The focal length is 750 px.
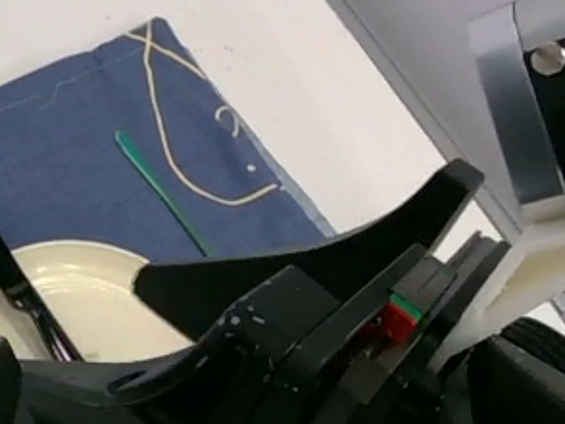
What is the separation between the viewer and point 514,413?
11.9cm

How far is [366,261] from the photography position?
0.224 metres

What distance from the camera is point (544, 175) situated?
13.3 centimetres

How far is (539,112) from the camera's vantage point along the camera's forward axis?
0.428 ft

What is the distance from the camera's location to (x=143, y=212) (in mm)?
572

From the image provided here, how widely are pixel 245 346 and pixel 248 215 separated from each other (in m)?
0.504

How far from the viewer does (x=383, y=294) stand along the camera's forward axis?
13.5cm

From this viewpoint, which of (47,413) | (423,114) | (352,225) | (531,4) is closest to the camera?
(531,4)

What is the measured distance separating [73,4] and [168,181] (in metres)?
0.196

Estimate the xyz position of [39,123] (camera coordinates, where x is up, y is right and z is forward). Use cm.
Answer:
(6.7, -18.7, 56.7)

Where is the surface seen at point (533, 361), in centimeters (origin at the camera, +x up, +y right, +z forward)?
(-2.6, 4.3, 12.7)

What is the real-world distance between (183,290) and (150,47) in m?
0.459

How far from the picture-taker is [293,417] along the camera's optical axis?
0.384 ft

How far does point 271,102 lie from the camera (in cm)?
72.6

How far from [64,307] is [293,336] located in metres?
0.404

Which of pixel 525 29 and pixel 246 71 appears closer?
pixel 525 29

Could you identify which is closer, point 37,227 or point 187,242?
point 37,227

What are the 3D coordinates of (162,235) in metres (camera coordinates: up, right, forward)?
(-0.018, -0.093, 0.570)

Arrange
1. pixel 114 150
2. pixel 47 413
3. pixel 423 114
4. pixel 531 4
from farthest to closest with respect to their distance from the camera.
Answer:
pixel 423 114, pixel 114 150, pixel 47 413, pixel 531 4

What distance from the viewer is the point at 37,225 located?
51.8 cm

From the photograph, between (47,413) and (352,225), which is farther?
(352,225)

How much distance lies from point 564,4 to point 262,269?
13.9 centimetres

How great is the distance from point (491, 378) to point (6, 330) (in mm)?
396
